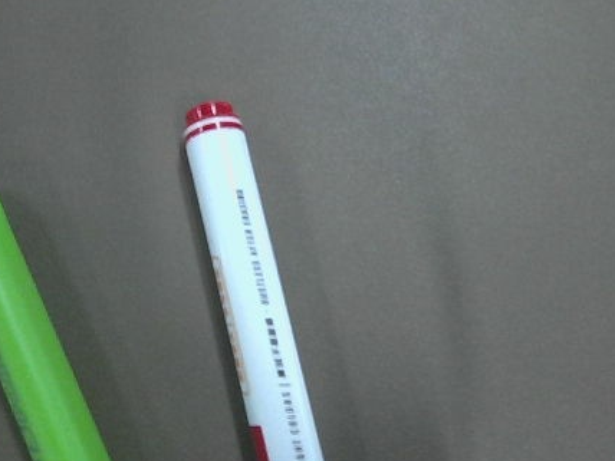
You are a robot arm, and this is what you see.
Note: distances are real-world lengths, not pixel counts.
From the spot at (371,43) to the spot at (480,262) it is 6.8 cm.
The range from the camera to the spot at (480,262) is 17.7 cm.
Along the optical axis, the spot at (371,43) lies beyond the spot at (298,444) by 4.1 cm.
